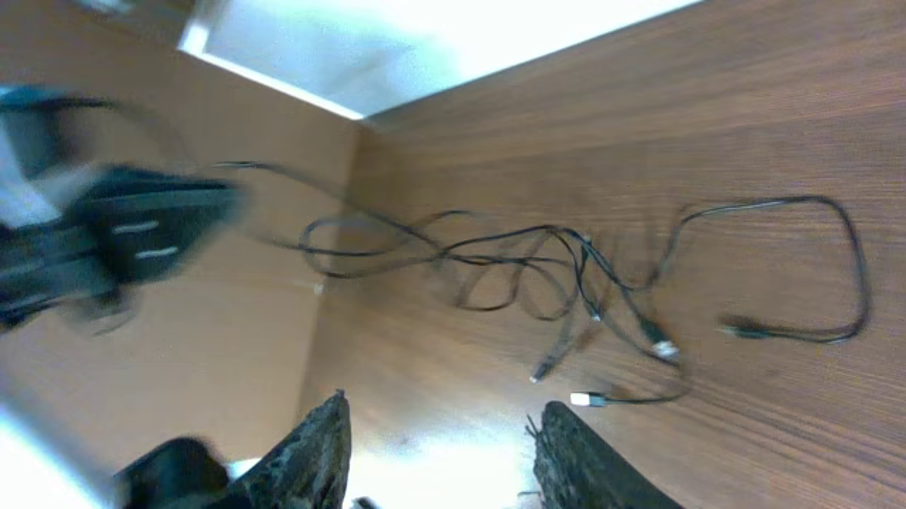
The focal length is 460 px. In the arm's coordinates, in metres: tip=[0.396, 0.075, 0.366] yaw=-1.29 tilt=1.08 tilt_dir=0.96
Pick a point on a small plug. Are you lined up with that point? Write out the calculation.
Small plug: pixel (581, 398)
Going straight down, the gripper lands at: (858, 414)
Gap right in the image ≈ -0.231 m
Gap up in the image ≈ 0.015 m
Image right, in the arm's axes = (cos(yaw), sin(yaw)) = (cos(-1.29), sin(-1.29)) = (0.277, -0.961)
Image up, in the arm's axes = (-sin(yaw), cos(yaw)) = (0.961, 0.277)
Move = gap right × image right + gap up × image up = -0.231 × (0.277, -0.961) + 0.015 × (0.961, 0.277) = (-0.050, 0.226) m
New position = tip + move = (0.396, 0.075) + (-0.050, 0.226) = (0.346, 0.301) m
Distance to move = √((-0.050)² + 0.226²) = 0.231 m
Lined up (within 0.02 m)? 0.231 ≥ 0.02, so no
